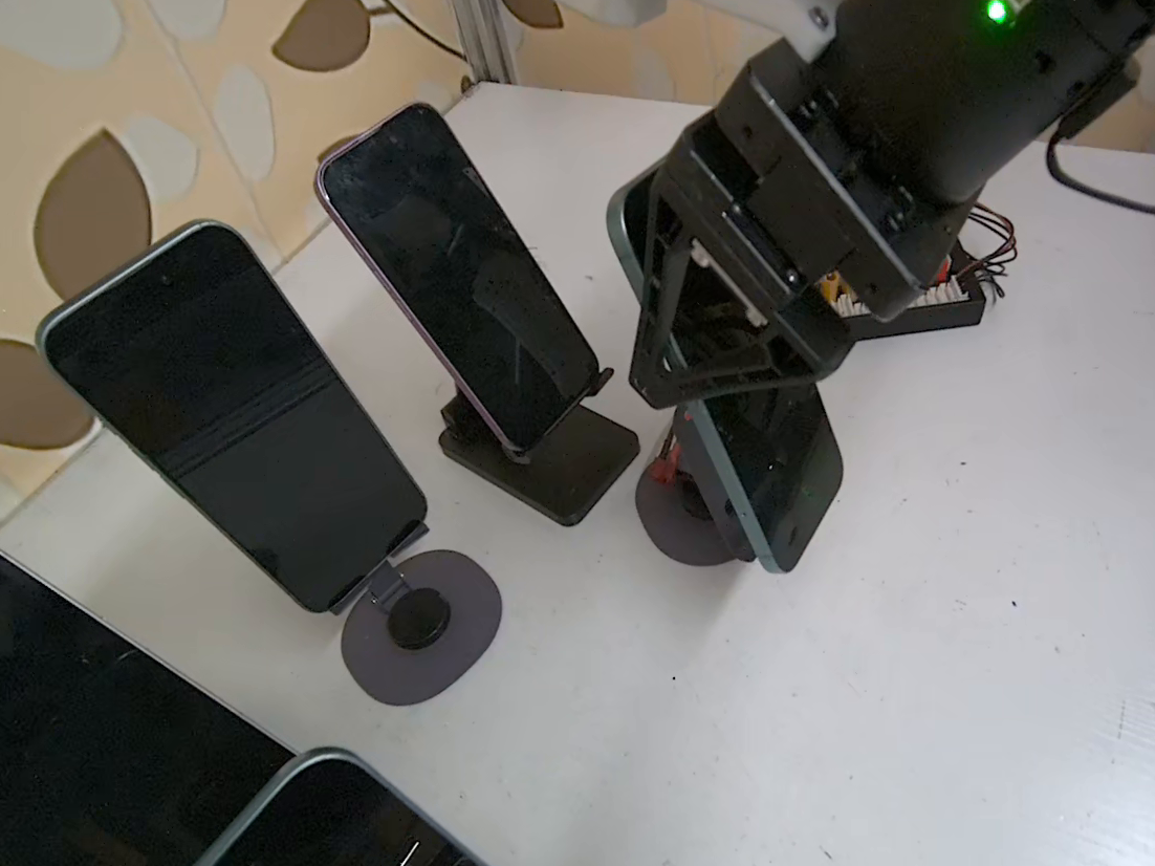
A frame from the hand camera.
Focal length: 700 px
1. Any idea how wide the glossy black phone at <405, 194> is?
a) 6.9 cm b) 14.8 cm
a
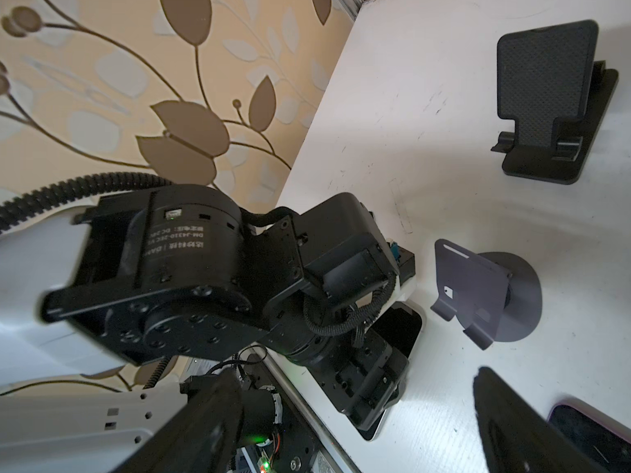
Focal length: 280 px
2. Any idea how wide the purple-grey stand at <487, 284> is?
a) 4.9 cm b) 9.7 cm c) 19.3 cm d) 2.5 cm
b
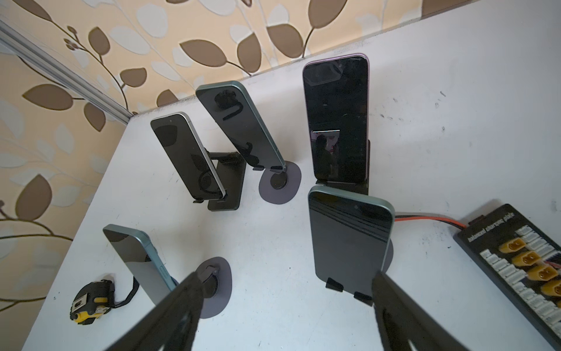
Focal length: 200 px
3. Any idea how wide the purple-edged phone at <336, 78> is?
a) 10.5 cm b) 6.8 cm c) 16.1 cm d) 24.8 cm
b
